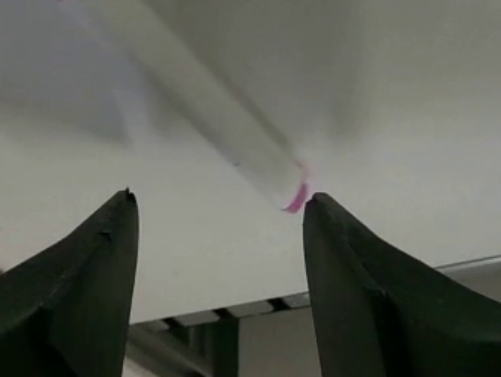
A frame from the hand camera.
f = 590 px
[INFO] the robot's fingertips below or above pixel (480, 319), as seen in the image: Above.
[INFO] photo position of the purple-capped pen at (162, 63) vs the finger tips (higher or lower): Higher.
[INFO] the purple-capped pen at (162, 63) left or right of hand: Left.
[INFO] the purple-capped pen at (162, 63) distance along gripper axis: 2.1 cm.
